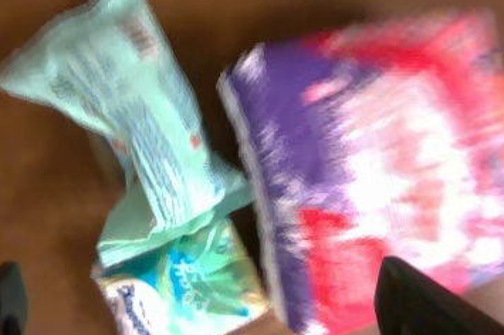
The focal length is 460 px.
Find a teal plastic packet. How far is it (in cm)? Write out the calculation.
Location: (182, 293)
Edge pixels: (116, 322), (253, 265)
Span in pixels = √((253 − 116)² + (322 − 265)²) = 148 px
Physical span ≈ 6.4 cm
Distance = focal length × physical span / span in pixels = 460 × 6.4 / 148 = 19.9 cm
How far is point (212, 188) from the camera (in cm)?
19.3
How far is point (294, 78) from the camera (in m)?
0.186
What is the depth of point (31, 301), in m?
0.224
